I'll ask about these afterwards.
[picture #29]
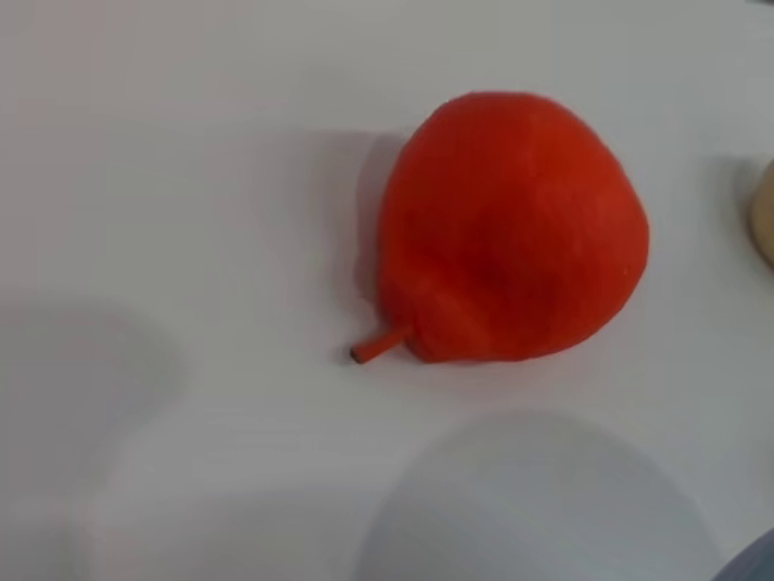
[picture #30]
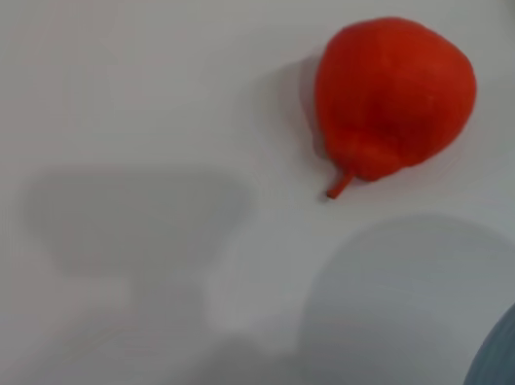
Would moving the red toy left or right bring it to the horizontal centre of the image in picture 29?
left
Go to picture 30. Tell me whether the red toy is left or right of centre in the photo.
right
